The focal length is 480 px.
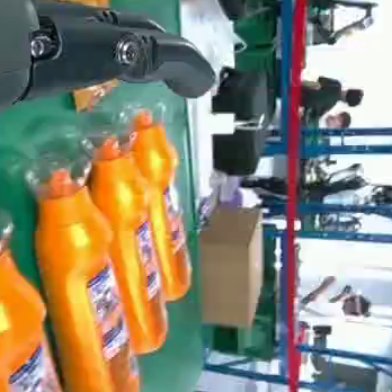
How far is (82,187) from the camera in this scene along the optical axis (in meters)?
0.44

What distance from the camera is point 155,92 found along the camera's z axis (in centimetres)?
78.8

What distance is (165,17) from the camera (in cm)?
83.0

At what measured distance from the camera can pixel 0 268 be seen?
324 millimetres

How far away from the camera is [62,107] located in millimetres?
511

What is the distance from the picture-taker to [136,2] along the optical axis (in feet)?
2.34
